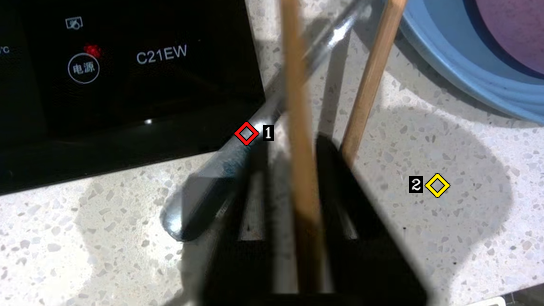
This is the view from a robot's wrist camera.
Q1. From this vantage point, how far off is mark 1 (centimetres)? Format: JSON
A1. {"answer_cm": 13.8}

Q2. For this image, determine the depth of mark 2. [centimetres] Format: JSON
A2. {"answer_cm": 15.1}

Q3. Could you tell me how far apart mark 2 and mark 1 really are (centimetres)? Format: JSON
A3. {"answer_cm": 9.6}

